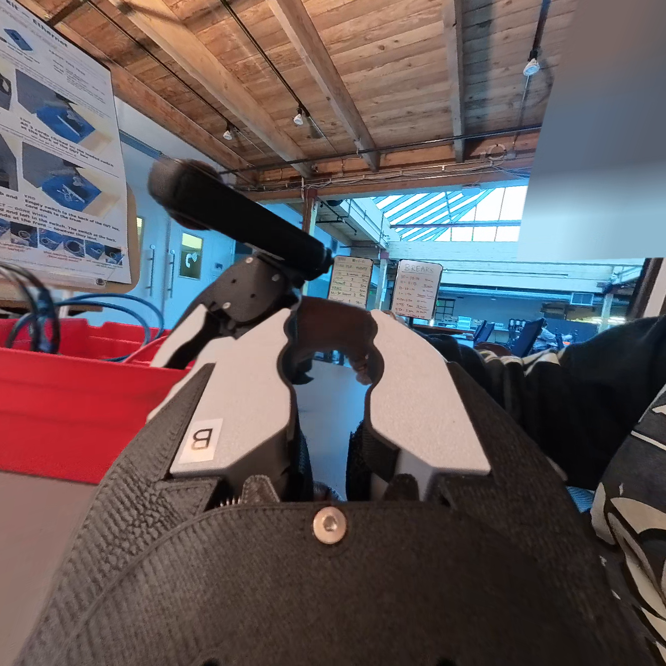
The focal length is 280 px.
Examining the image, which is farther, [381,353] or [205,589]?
[381,353]

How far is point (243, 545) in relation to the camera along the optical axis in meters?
0.047

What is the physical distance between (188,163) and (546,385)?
37.6 centimetres

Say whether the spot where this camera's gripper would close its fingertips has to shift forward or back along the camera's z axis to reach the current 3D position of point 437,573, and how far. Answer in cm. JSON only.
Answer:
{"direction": "back", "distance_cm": 10.0}

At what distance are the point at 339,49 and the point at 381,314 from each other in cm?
387.0

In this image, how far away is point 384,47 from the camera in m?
2.701

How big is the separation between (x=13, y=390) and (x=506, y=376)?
1.465 feet

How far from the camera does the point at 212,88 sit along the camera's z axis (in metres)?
3.108

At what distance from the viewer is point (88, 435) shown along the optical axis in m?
0.208

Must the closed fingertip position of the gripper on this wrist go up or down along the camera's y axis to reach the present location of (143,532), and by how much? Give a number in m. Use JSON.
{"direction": "down", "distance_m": 0.047}

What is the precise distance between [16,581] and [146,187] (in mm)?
5545

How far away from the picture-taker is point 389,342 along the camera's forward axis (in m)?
0.102

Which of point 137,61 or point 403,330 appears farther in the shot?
point 137,61

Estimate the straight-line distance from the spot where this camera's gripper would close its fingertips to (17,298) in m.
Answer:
1.836

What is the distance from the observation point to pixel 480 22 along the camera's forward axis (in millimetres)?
2348

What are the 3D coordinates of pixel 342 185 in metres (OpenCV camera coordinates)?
(0.165, -2.564, 4.843)

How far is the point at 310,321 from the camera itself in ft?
0.511

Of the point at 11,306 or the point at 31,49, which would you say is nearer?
the point at 31,49

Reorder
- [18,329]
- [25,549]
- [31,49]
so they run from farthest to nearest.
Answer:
1. [31,49]
2. [18,329]
3. [25,549]

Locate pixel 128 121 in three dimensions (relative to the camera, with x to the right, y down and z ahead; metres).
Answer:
(-2.902, -3.006, 3.966)

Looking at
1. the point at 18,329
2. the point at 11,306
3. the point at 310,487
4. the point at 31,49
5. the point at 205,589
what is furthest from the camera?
the point at 11,306

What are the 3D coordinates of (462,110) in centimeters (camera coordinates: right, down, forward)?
(142.2, -244.3, 306.8)

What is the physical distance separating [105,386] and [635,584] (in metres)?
0.364

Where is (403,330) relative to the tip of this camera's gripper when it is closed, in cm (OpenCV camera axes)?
(2.8, 0.9, -3.5)

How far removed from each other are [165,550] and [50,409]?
0.781ft

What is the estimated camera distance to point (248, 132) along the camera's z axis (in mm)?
4326

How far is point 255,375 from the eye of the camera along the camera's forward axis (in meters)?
0.087
